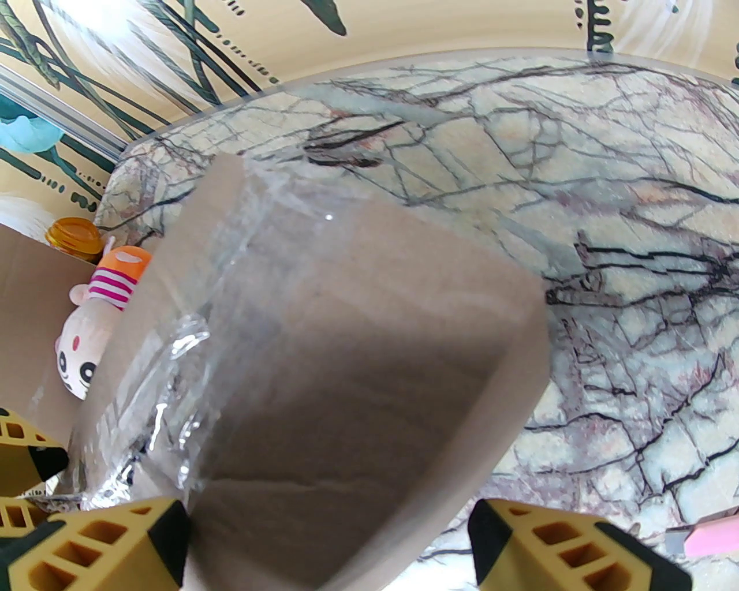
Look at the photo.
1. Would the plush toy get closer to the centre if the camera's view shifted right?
No.
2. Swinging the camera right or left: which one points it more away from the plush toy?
Right.
